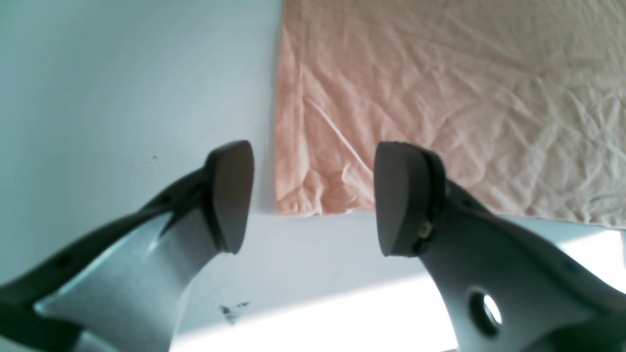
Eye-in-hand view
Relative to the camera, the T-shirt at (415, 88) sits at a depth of 25.7 centimeters.
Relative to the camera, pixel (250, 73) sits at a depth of 23.8 centimeters.
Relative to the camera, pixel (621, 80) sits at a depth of 28.6 centimeters.
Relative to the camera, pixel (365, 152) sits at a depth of 23.5 centimeters.
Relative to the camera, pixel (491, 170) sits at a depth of 25.0 centimeters.
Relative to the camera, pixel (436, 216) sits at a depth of 7.7 centimeters.
